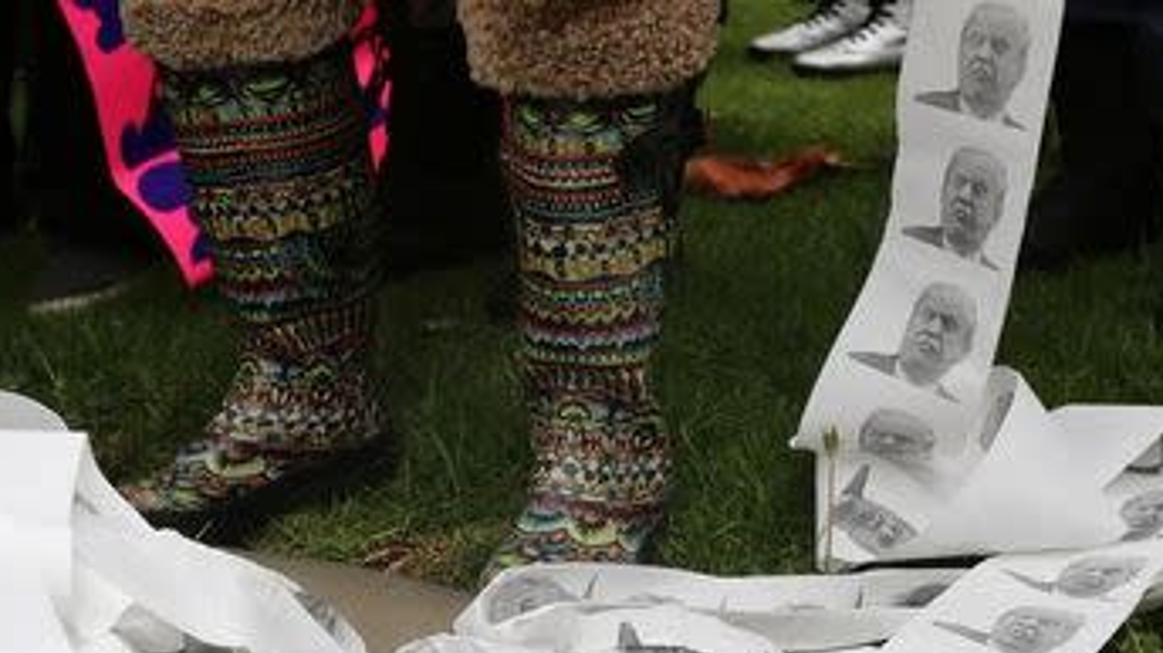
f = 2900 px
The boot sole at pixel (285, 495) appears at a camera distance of 198.4 centimeters.
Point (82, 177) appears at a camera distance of 255.1 centimeters.
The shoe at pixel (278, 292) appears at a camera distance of 191.7 centimeters.
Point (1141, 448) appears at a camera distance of 185.4 centimeters.
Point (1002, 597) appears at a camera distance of 177.2 centimeters.
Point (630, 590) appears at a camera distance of 180.1 centimeters.
